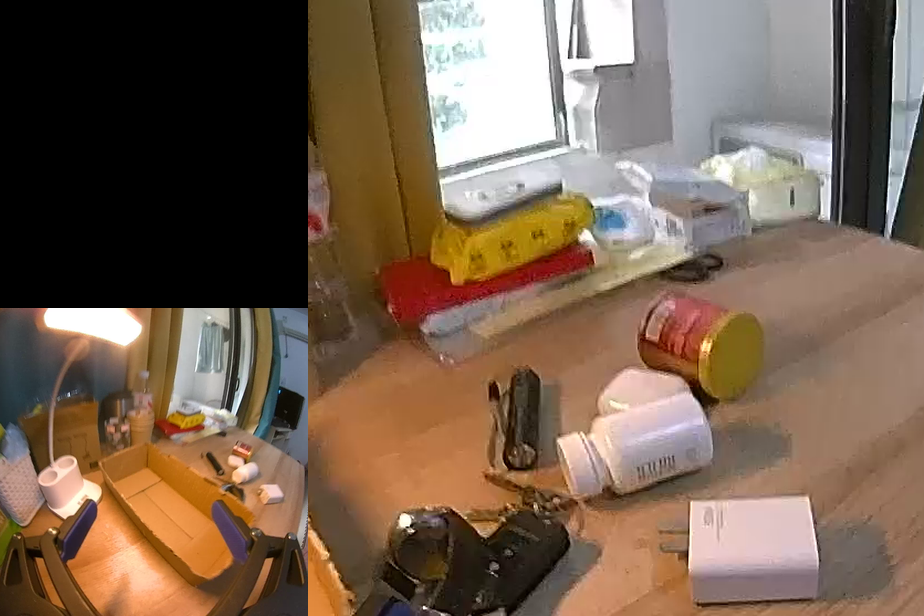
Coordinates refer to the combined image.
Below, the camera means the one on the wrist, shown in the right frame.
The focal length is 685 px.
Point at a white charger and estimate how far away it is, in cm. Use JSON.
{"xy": [755, 549], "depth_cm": 29.0}
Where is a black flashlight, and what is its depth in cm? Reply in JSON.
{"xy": [522, 415], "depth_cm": 41.1}
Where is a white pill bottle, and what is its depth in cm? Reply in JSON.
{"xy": [635, 454], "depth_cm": 34.6}
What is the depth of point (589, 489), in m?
0.35
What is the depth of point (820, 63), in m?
2.33
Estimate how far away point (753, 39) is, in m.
2.44
